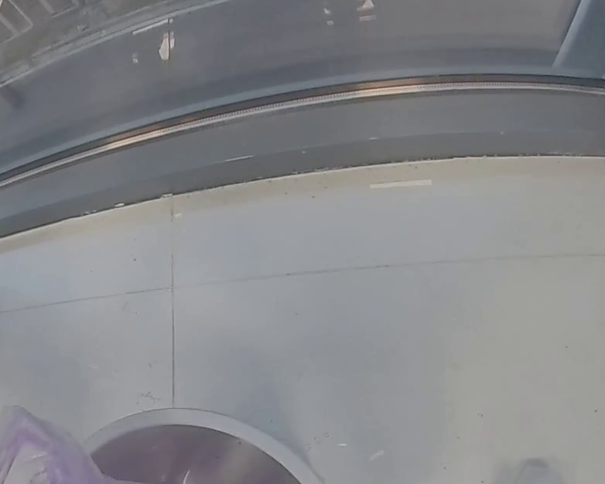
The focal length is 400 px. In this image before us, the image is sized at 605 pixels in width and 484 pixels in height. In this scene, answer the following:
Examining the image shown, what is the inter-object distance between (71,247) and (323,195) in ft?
1.17

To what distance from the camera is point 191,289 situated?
1.588ft

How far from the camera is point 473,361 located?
0.45m

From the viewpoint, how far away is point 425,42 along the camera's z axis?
0.50 metres

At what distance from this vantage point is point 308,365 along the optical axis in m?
0.45

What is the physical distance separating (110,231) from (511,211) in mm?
519

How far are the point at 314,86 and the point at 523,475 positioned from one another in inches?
19.88

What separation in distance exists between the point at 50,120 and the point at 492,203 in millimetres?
617

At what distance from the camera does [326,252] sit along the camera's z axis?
1.622 feet

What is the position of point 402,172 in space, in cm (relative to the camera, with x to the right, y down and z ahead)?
(12.5, -8.8, 52.8)

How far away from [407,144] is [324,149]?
0.10 metres

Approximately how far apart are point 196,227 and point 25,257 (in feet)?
0.93

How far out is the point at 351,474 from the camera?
40.3 cm

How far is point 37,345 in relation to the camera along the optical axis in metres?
0.47

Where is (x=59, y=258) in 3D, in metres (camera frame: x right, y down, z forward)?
(-0.345, 0.009, 0.512)

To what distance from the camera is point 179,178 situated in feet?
1.65

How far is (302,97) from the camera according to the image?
0.51m

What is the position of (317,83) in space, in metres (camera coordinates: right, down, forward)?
(0.026, -0.196, 0.517)
